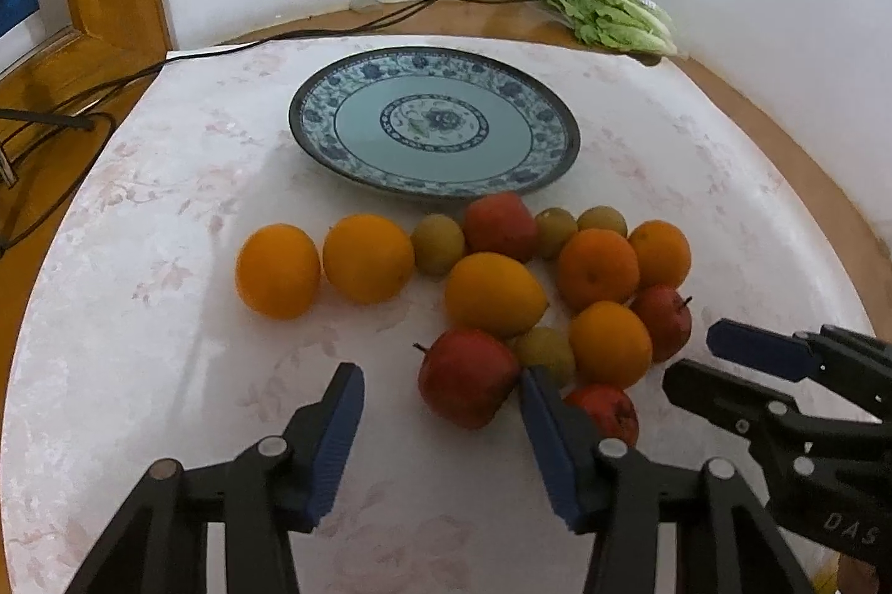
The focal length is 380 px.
> how wide the large red apple at x=470, y=371 is in cm? Tell me briefly.
3 cm, roughly.
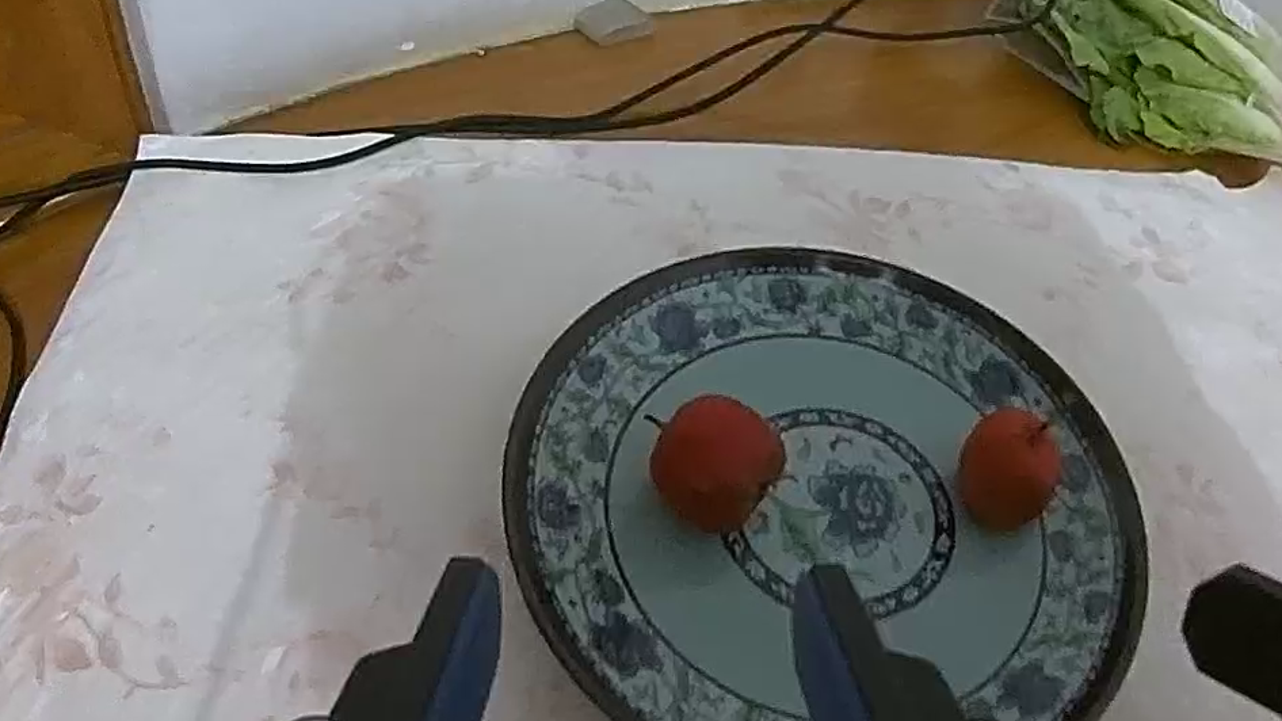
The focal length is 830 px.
> how wide the red fruit at x=716, y=456 is in cm? Tell me briefly.
3 cm, roughly.
